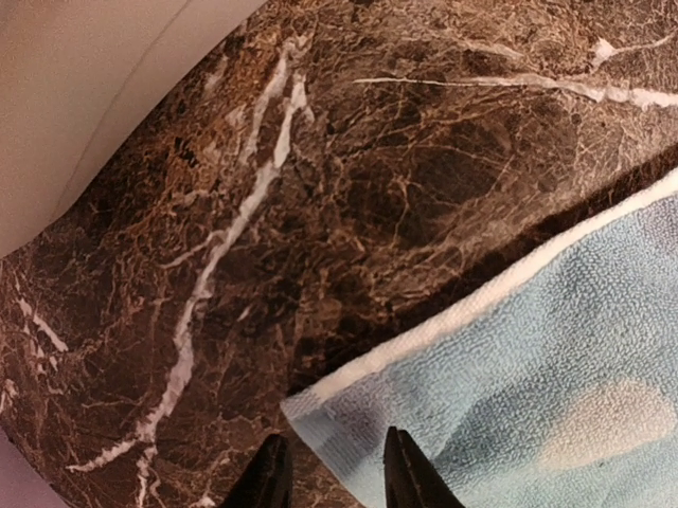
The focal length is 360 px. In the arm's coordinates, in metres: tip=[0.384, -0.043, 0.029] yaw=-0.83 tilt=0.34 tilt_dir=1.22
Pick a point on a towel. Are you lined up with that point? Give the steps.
Towel: pixel (535, 391)
Going straight down, the gripper lands at: (344, 425)
Error right in the image ~ 0.058 m
Error up in the image ~ 0.013 m
Image right, in the arm's axes = (cos(yaw), sin(yaw)) = (cos(-0.83), sin(-0.83)) = (0.675, -0.738)
Image up, in the arm's axes = (-sin(yaw), cos(yaw)) = (0.738, 0.675)
Move = error right * image right + error up * image up = 0.058 * (0.675, -0.738) + 0.013 * (0.738, 0.675) = (0.049, -0.034) m
New position = tip + move = (0.384, -0.043) + (0.049, -0.034) = (0.433, -0.077) m
Length of the move = sqrt(0.049**2 + (-0.034)**2) = 0.060 m
Lined up (within 0.02 m)? 0.060 >= 0.02, so no
